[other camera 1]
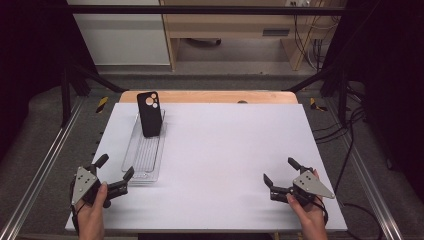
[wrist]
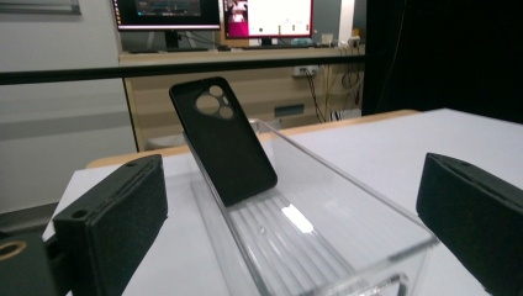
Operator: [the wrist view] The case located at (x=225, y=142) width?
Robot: 7.9 cm
